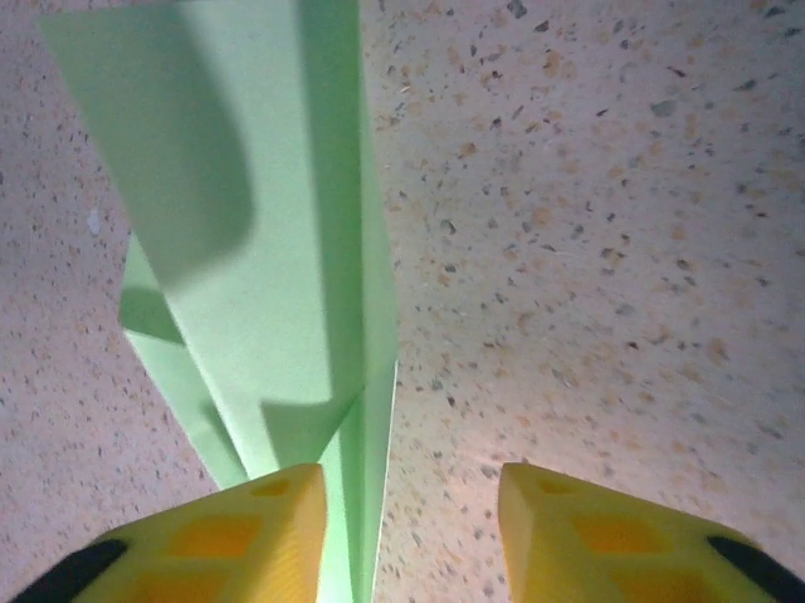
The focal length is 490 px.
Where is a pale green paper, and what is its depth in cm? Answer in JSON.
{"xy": [299, 367], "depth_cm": 12.1}
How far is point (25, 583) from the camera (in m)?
0.247
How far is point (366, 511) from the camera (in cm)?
13.7
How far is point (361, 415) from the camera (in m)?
0.137
